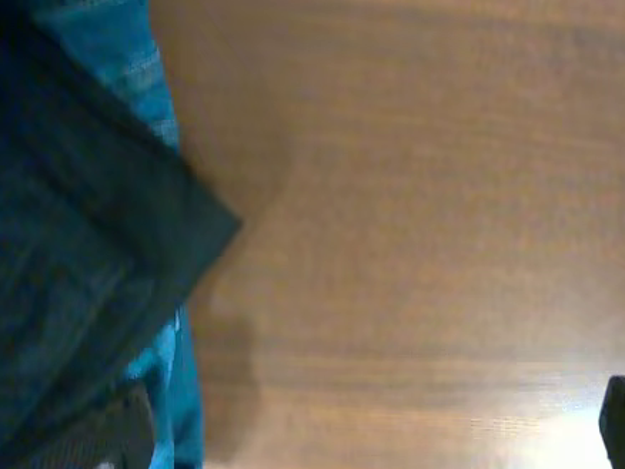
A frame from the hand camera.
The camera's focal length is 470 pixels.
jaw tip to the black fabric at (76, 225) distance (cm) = 18
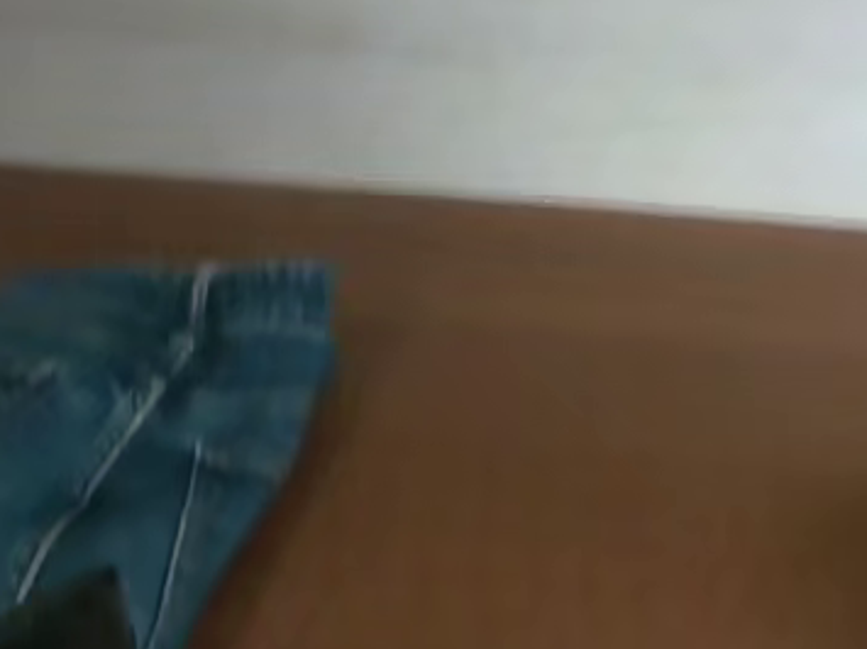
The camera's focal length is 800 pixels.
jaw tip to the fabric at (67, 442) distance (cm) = 33
